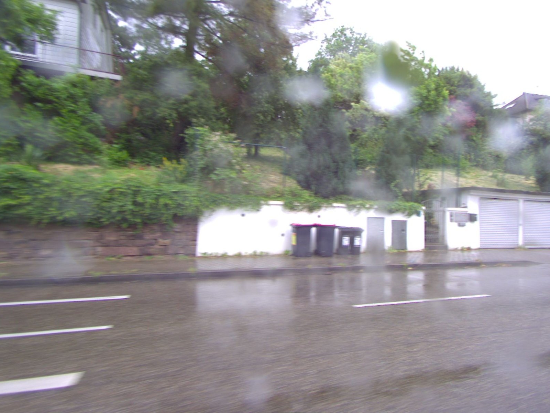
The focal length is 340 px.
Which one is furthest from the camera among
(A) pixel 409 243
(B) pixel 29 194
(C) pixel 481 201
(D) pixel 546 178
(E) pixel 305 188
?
(D) pixel 546 178

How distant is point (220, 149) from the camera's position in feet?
35.9

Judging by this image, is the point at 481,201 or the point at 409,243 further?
the point at 481,201

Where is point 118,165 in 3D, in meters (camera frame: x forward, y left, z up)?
(13.32, 5.93, 1.51)

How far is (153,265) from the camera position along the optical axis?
978cm

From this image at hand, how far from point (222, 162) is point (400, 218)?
23.1 ft

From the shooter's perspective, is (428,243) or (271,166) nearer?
(428,243)

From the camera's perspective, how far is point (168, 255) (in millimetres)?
10082

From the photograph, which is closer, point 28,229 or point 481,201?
point 28,229

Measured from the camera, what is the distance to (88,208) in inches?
364

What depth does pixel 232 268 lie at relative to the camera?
10741 millimetres

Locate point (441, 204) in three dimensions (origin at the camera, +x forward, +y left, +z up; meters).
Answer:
(13.62, -6.93, 0.06)

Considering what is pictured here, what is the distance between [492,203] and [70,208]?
52.1 ft

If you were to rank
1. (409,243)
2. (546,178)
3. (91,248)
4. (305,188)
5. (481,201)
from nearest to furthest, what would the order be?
(91,248) → (305,188) → (409,243) → (481,201) → (546,178)

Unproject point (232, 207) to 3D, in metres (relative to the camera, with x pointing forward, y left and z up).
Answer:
(10.72, 1.31, -0.02)

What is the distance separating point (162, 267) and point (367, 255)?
6.92 meters

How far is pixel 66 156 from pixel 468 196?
15882 millimetres

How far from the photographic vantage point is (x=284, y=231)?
37.0 feet

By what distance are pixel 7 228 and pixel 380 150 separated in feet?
38.8

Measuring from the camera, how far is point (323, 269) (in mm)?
9123

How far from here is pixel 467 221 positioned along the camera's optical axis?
13.9 metres

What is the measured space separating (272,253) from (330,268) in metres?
2.42

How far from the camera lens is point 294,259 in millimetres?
10205
